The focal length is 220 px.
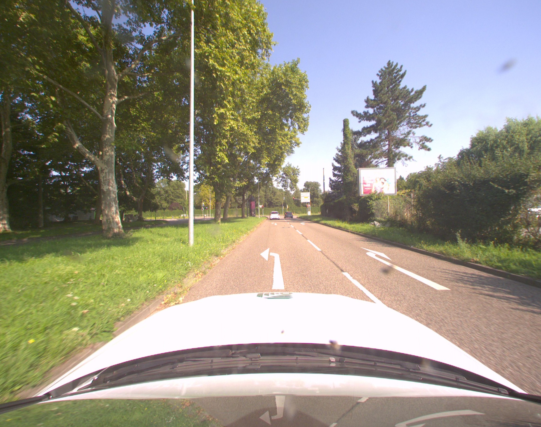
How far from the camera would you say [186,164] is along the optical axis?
1339 inches

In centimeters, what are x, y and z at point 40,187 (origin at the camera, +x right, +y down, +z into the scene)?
(-2706, -301, 2598)

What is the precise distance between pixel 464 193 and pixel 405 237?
9.77 feet

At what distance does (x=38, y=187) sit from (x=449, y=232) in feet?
127

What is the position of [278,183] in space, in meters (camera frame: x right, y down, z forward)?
(1.65, -5.90, 44.02)

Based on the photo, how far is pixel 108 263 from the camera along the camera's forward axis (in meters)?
4.99

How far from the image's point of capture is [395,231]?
12.1 meters

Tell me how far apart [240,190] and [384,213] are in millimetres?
30549

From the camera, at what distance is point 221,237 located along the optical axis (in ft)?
32.9

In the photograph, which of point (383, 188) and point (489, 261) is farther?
point (383, 188)

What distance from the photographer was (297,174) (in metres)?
44.6

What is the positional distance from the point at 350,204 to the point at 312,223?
4.99 meters

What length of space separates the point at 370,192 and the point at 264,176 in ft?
107

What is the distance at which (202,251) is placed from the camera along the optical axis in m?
6.45

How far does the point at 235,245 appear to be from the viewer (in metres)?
9.35

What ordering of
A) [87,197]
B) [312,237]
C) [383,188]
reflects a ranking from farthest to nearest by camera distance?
[87,197], [383,188], [312,237]

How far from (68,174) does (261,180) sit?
1275 inches

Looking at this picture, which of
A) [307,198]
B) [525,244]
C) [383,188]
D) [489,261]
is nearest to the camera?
[489,261]

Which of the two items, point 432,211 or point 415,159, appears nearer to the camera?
point 432,211

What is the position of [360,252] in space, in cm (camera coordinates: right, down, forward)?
(321, 135, 777)

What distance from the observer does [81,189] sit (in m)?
38.9

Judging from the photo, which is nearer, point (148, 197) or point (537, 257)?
point (537, 257)

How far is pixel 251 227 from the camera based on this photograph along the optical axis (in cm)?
1822
